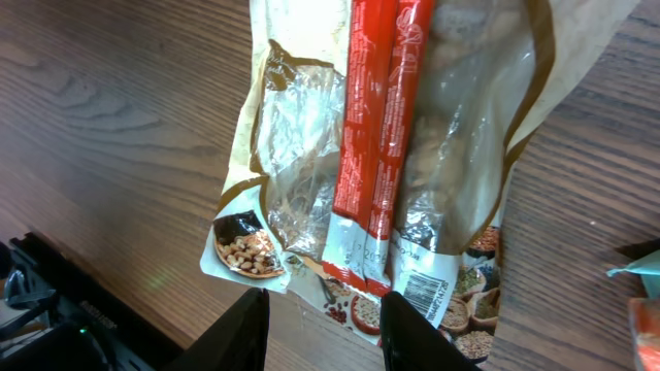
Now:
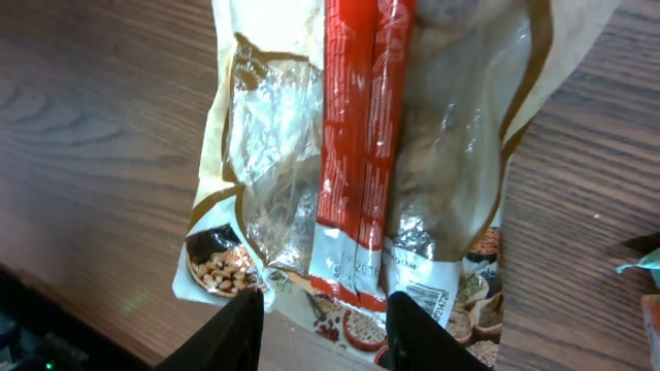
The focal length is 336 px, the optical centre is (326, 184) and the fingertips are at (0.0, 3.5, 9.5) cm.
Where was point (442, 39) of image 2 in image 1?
[454, 54]
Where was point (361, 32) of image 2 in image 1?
[380, 46]
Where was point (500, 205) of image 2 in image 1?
[500, 206]
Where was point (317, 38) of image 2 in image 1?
[342, 48]
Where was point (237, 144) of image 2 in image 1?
[265, 139]
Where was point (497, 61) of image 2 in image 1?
[503, 76]
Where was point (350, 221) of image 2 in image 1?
[362, 212]
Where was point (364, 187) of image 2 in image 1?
[376, 182]
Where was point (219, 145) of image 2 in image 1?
[248, 139]
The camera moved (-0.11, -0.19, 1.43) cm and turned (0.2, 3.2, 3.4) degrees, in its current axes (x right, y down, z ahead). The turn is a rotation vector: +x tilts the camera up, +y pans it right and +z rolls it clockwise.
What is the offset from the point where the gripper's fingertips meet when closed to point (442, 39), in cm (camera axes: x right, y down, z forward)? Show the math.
In image 1: (454, 54)
Lens distortion: small
Corrected for the turn = (454, 54) rotated by (-0.2, -3.2, -3.4) degrees = (425, 51)
Parallax in x = 425 - 442 = -17 px
Pixels from centre = 425 - 326 = 99 px
Depth = (focal length * move right - pixels from centre * move ahead) / parallax = (336 * (-0.11) - 99 * 1.43) / (-17) = (-36.96 - 141.57) / (-17) = -178.53 / (-17) = 10.5 cm
Right of the camera = (x - centre x) * depth / focal length = (442 - 326) * 10.5 / 336 = 3.6 cm
Down from the camera = (y - centre y) * depth / focal length = (39 - 184) * 10.5 / 336 = -4.5 cm
From the fingertips = (right, down, depth) - fingertips = (3.6, -4.5, 10.5) - (0.0, 3.5, 9.5) = (3.6, -8.0, 1.0) cm
Between the fingers? no
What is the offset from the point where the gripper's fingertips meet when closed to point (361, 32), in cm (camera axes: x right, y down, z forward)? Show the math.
In image 1: (380, 46)
Lens distortion: small
Corrected for the turn = (380, 46) rotated by (-0.2, -3.2, -3.4) degrees = (353, 46)
Parallax in y = 46 - 32 = 14 px
Pixels from centre = 46 - 184 = -138 px
Depth = (focal length * move down - pixels from centre * move ahead) / parallax = (336 * (-0.19) - (-138) * 1.43) / 14 = (-63.84 - (-197.34)) / 14 = 133.5 / 14 = 9.5 cm
Right of the camera = (x - centre x) * depth / focal length = (361 - 326) * 9.5 / 336 = 1.0 cm
Down from the camera = (y - centre y) * depth / focal length = (32 - 184) * 9.5 / 336 = -4.3 cm
From the fingertips = (right, down, depth) - fingertips = (1.0, -4.3, 9.5) - (0.0, 3.5, 9.5) = (1.0, -7.8, 0.0) cm
Between the fingers? no
